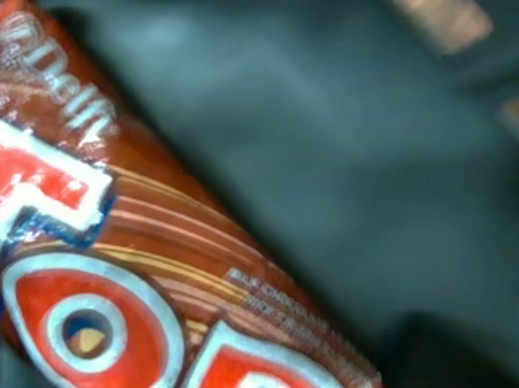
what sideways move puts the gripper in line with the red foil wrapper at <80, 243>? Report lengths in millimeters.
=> 16 mm to the left.
